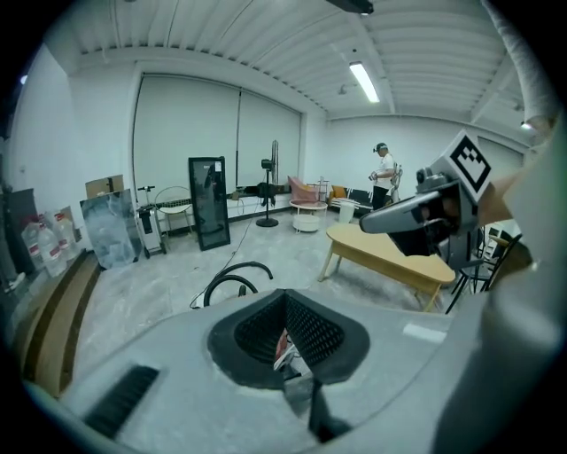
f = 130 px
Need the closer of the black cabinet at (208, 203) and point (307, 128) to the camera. the black cabinet at (208, 203)
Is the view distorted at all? Yes, it has a strong fisheye look, with curved lines and dark corners.
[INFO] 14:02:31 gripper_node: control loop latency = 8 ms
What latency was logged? 8 ms
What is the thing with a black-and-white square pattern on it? It looks like a hand-held gripper device with a square marker attached.
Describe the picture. A fisheye view from a gripper shows a white-walled room with a yellowish table, a standing fan, a tall black-framed cabinet, plastic bottles and a person standing at the back.
